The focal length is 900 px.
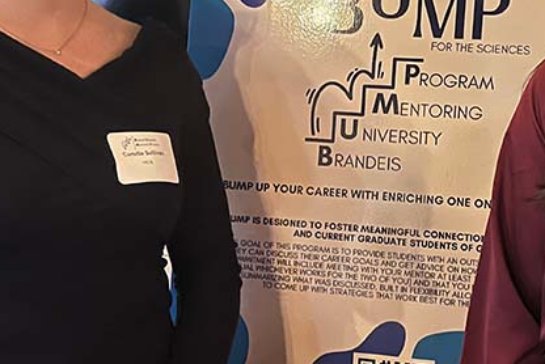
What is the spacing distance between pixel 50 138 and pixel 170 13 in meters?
0.83

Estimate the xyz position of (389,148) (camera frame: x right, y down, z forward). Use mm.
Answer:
(209, -59, 1595)

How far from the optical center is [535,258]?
1.09m

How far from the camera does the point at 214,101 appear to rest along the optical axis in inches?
66.0

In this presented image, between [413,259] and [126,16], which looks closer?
[413,259]

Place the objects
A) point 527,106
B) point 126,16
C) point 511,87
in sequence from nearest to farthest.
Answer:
1. point 527,106
2. point 511,87
3. point 126,16

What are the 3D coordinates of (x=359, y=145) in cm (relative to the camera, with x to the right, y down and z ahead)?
(16, -6, 161)

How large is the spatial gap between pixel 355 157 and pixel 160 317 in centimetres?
50

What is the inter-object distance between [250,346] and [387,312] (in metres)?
0.26

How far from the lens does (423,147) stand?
5.19ft

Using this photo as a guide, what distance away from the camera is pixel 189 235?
4.33 ft

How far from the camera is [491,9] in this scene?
1535 mm

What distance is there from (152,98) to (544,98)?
0.52 metres

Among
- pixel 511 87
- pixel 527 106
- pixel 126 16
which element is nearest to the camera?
pixel 527 106

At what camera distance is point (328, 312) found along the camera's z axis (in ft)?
5.46

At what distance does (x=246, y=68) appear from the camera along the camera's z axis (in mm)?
1651

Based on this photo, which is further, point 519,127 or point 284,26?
point 284,26

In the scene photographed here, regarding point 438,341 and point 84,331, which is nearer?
point 84,331

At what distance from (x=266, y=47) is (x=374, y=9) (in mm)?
208

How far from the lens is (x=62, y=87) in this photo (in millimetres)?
1159

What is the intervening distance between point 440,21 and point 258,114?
37 cm

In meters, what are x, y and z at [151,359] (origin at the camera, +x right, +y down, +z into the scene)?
(-0.16, 0.23, 1.26)

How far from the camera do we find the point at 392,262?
162 cm
